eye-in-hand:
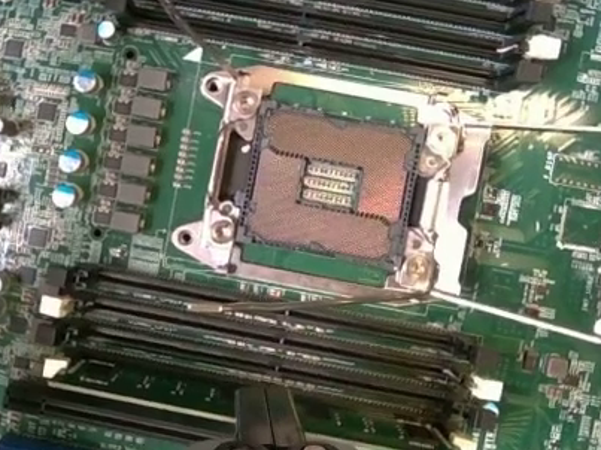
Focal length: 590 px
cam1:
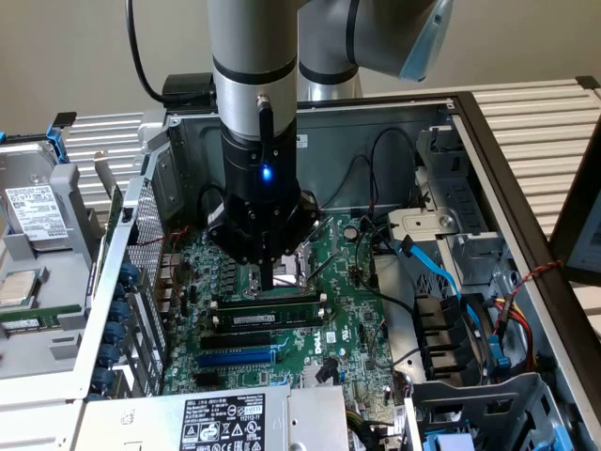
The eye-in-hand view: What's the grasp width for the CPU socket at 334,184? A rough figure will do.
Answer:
57 mm
